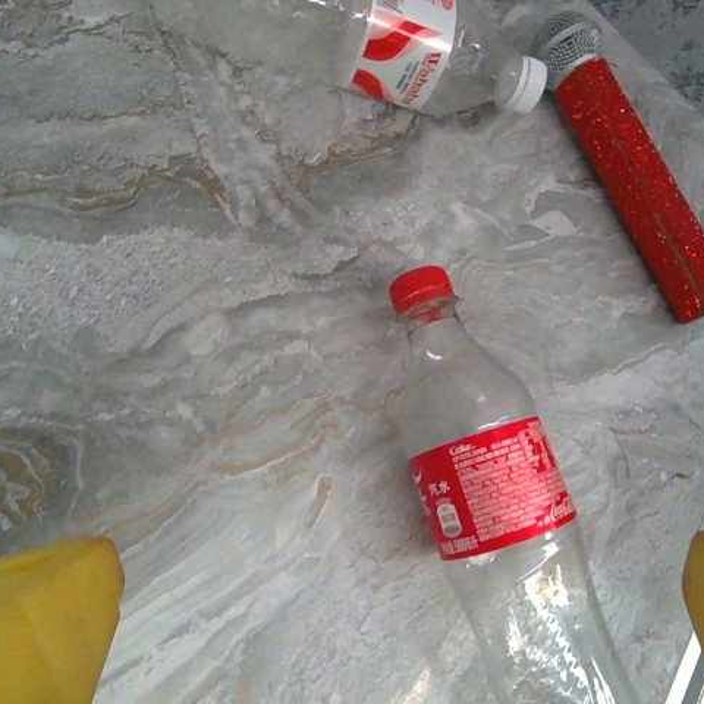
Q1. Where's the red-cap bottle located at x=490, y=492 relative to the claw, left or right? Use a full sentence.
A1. Relative to the gripper, the red-cap bottle located at x=490, y=492 is on the right.

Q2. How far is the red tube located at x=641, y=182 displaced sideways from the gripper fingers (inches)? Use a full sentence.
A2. The arm's lateral step to align the jaws with the red tube located at x=641, y=182 is 6.2 inches right.

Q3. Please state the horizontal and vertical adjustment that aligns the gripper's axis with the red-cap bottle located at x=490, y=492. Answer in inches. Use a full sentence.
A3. To line the gripper up with the red-cap bottle located at x=490, y=492 in its own frame, it should move 1.4 inches right and 3.0 inches down.

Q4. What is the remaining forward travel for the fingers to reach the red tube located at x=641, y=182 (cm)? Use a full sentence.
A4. The approach-axis offset between the TCP and the red tube located at x=641, y=182 is 31.7 centimetres.

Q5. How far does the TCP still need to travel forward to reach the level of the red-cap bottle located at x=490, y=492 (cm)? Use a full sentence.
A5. In the pointing direction, the distance still to close between the jaws and the red-cap bottle located at x=490, y=492 is 11.3 centimetres.

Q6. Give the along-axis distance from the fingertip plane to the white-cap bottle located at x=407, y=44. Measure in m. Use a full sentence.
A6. The approach depth from the fingertips to the white-cap bottle located at x=407, y=44 is about 0.282 metres.

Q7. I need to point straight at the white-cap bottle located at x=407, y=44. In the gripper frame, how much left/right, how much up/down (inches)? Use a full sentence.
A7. The sideways and vertical offset from the gripper's axis to the white-cap bottle located at x=407, y=44 is 0.1 inches right and 3.5 inches up.

